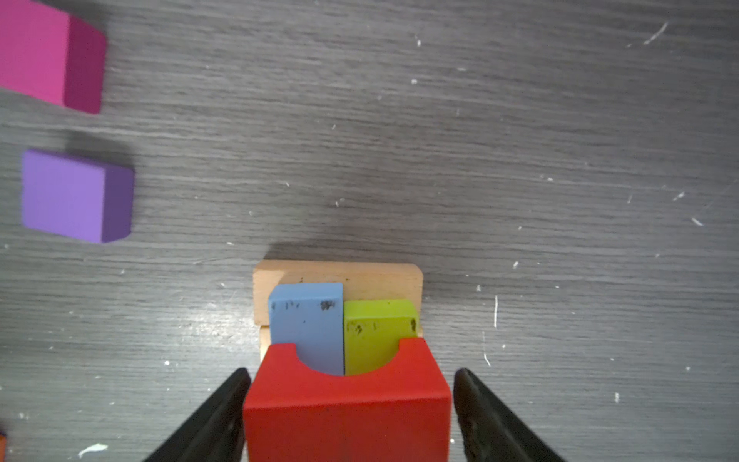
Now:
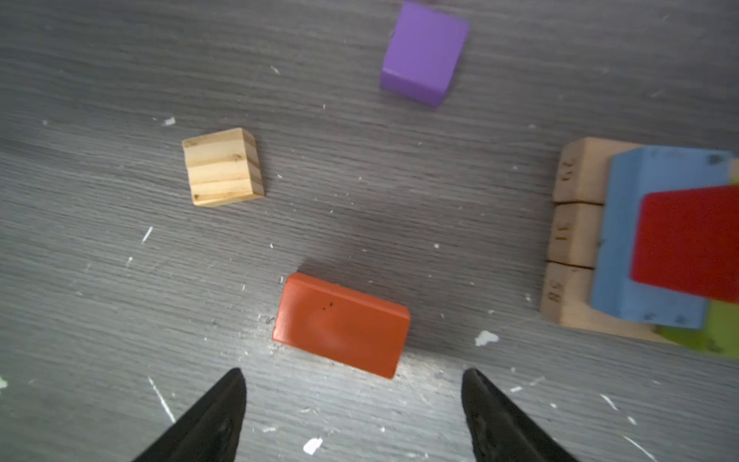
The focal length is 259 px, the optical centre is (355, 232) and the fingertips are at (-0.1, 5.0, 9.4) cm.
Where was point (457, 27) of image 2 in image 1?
[94, 176]
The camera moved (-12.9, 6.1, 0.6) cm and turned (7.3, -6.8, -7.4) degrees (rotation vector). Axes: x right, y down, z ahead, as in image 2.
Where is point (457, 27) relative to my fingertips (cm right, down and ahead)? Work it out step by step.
Same point in image 1: (94, 176)
Lens distortion: small
Without the rotation = (94, 176) rotated by (-7.3, 6.8, 7.4) degrees = (161, 186)
Disparity in x = 161 - 457 = -296 px
Pixels from centre = 161 - 355 = -194 px
Depth = (focal length * move right - pixels from centre * move ahead) / disparity = (259 * (-12.9) - (-194) * 0.6) / (-296) = (-3341.1 - (-116.4)) / (-296) = -3224.7 / (-296) = 10.9 cm
Right of the camera ~ 4.3 cm
Down from the camera ~ -8.1 cm
Offset = (right, down, depth) - fingertips = (4.3, -8.1, 10.9) - (-0.1, 5.0, 9.4) = (4.4, -13.1, 1.5) cm
Between the fingers? no
